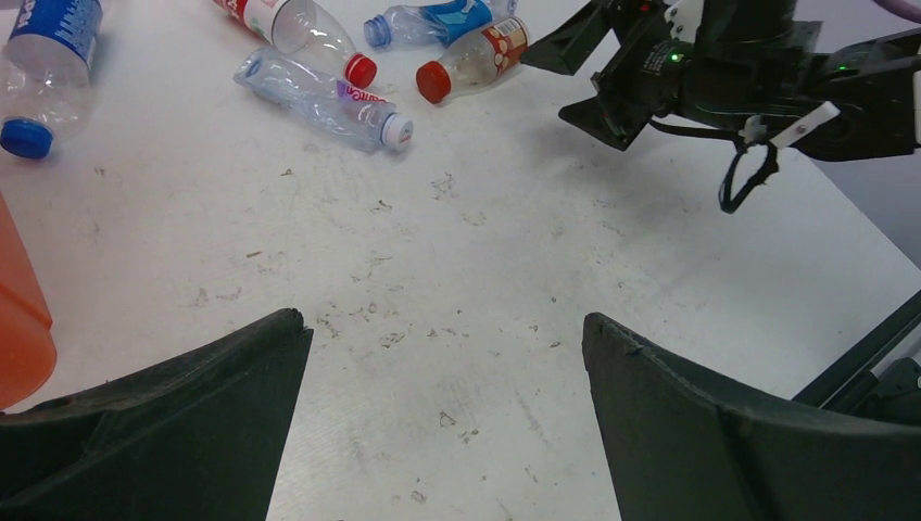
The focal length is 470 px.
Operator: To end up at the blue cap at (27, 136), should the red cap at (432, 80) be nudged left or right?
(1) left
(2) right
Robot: 1
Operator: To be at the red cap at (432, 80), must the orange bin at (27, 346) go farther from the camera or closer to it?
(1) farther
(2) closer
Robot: 1
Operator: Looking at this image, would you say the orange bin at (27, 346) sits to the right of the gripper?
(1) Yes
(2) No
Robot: 2
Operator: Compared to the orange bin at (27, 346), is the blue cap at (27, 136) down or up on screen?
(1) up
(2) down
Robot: 1
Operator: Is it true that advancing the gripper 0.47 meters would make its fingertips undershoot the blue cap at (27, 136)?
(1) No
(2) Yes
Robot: 1
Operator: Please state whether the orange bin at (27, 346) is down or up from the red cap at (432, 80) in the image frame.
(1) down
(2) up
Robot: 1
